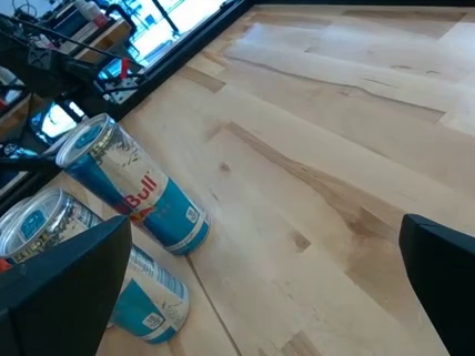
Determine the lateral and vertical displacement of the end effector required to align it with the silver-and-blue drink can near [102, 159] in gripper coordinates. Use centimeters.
Left: 10.6 centimetres, then down: 2.3 centimetres.
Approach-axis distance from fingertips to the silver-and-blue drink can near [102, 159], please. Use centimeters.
14.8 centimetres.
